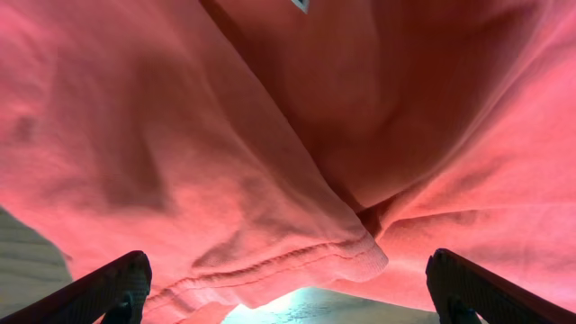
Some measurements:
depth reading for the point at column 42, row 16:
0.096 metres
which farther the point at column 77, row 70 vs the point at column 402, row 268:
the point at column 402, row 268
the point at column 497, row 265 z-depth:
0.161 metres
the point at column 222, row 31 depth (from camera):
0.111 metres
closest between the point at column 438, row 262 and the point at column 559, row 208:
the point at column 438, row 262
